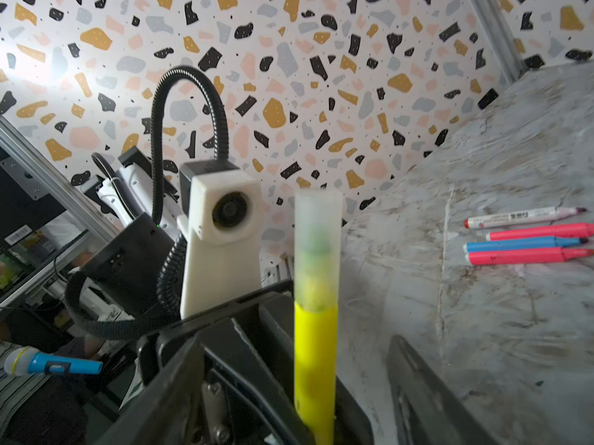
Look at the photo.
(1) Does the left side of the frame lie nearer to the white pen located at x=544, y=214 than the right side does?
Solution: no
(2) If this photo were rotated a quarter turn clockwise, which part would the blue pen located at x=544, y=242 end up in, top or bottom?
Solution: bottom
